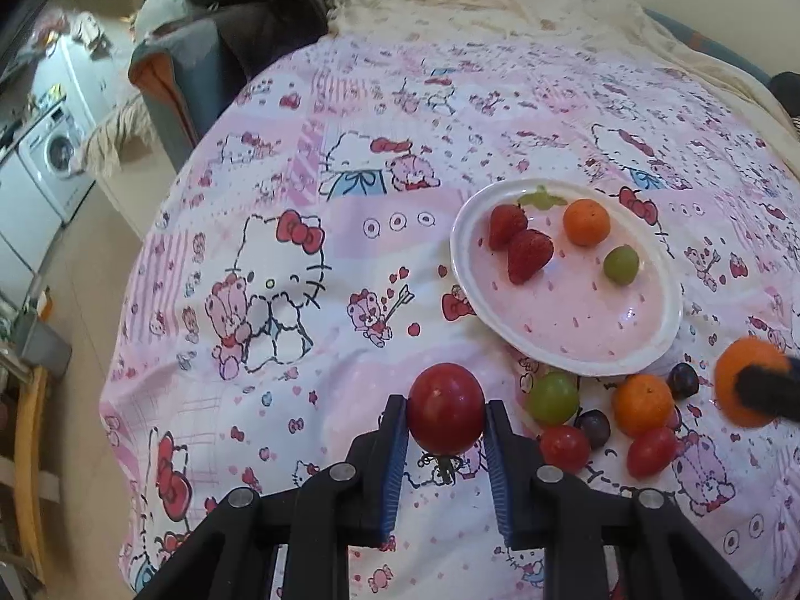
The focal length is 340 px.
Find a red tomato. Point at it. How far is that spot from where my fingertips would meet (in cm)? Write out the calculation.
Where the fingertips would meet: pixel (443, 411), depth ≈ 13.1 cm
Red tomato: pixel (446, 409), depth ≈ 11.0 cm
Ahead = object depth − fingertip depth = 11.0 − 13.1 = -2.1 cm
Right of the fingertips ≈ 0.1 cm
Down from the fingertips ≈ -0.6 cm
Total distance = √(ahead² + right² + down²) = √((-2.1)² + 0.1² + (-0.6)²) = 2.2 cm
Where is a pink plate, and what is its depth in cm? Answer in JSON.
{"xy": [636, 350], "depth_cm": 22.1}
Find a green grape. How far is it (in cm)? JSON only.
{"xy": [621, 265], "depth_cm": 25.2}
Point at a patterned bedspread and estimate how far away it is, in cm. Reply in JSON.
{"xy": [276, 278], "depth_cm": 22.6}
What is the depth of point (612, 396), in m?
0.213
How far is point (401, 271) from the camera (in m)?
0.250
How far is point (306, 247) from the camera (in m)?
0.237
